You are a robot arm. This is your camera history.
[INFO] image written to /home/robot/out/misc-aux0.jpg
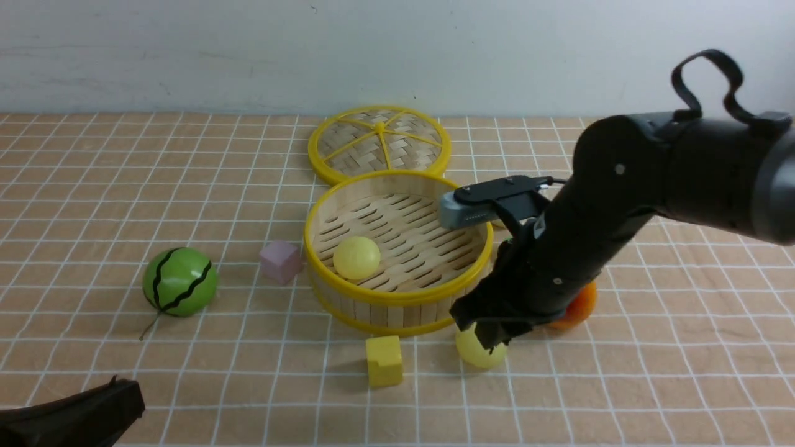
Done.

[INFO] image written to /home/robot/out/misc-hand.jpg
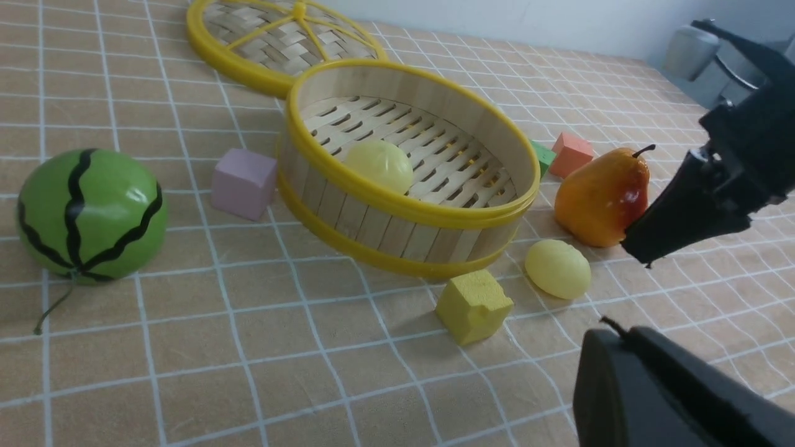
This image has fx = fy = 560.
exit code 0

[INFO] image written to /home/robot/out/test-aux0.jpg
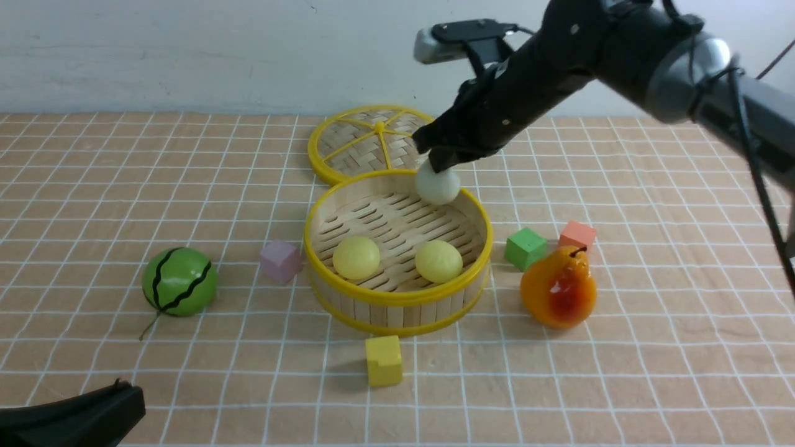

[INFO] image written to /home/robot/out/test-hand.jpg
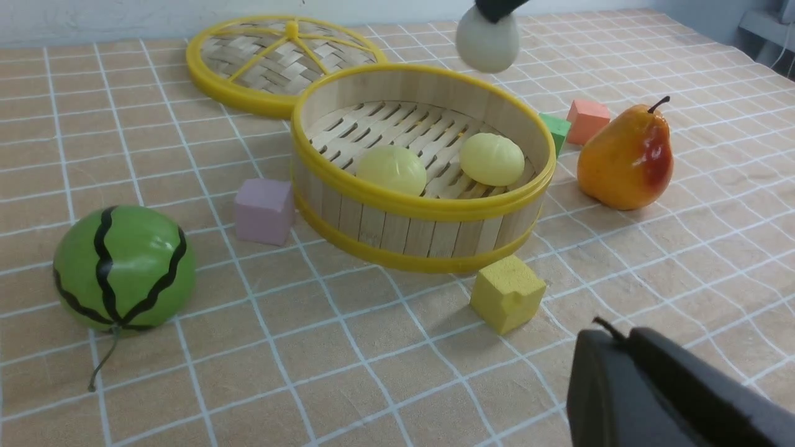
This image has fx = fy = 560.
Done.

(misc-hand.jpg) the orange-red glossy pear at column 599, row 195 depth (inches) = 20
